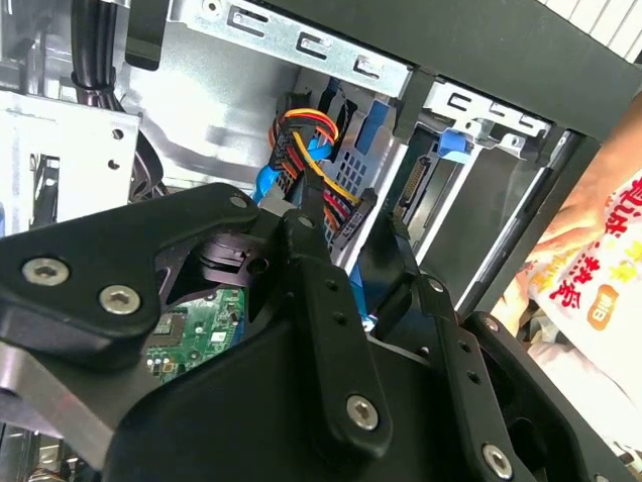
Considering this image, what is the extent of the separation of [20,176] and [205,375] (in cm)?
9.8

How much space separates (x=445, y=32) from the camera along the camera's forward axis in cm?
13.9

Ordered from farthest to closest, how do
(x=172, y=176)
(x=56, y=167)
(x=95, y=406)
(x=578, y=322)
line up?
(x=578, y=322)
(x=172, y=176)
(x=56, y=167)
(x=95, y=406)

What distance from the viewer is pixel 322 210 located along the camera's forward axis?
134 mm

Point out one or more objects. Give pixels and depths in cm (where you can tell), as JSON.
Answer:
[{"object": "black disk wire plug", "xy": [351, 220]}, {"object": "packet", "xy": [604, 261], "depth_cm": 65.2}]

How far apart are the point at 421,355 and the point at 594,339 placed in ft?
2.306

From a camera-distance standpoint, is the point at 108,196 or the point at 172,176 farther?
the point at 172,176

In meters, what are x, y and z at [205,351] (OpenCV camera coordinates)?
(-0.114, 0.108, 0.393)

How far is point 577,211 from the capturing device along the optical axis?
44.0 centimetres

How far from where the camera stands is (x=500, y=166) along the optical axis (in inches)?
9.46

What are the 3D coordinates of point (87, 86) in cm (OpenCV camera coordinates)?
(-7.9, -5.2, 13.3)

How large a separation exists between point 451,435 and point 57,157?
129mm

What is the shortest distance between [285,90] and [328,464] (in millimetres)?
282

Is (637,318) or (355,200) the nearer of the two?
(355,200)

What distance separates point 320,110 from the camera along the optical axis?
0.862 ft

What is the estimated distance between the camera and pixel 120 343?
61 millimetres

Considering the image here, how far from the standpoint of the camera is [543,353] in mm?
739

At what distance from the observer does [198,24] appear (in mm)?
109
